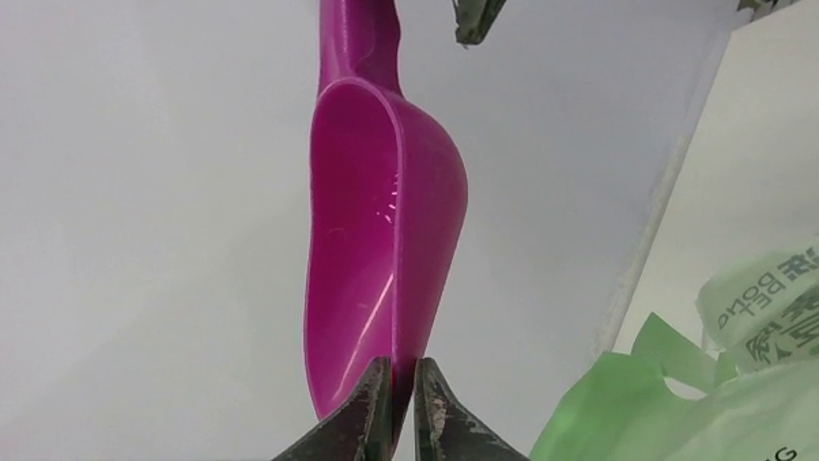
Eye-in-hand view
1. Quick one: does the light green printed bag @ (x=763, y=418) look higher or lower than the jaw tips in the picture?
The light green printed bag @ (x=763, y=418) is lower in the picture.
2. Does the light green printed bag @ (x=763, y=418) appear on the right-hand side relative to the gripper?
yep
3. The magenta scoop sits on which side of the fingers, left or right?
From what I can see, left.
